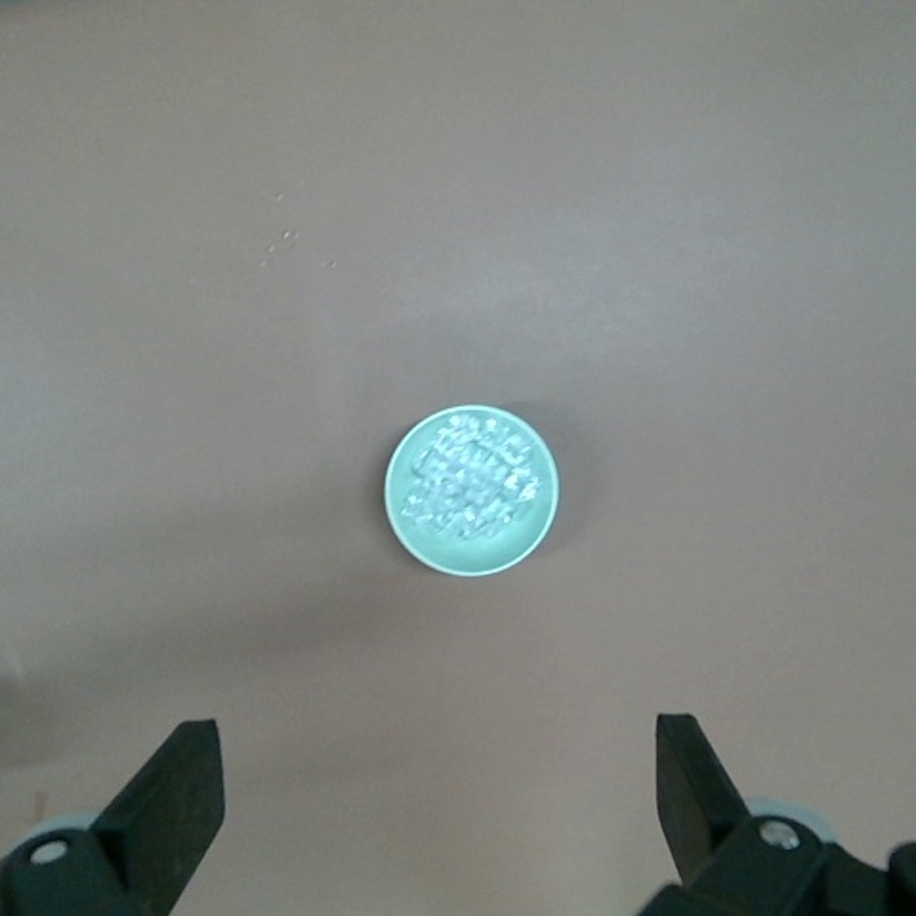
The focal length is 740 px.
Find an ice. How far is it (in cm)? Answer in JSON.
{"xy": [470, 479], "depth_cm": 59.6}
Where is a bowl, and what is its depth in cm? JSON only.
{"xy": [470, 565], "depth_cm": 58.6}
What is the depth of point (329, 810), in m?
0.65
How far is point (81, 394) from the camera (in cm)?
60.1
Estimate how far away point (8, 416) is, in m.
0.60
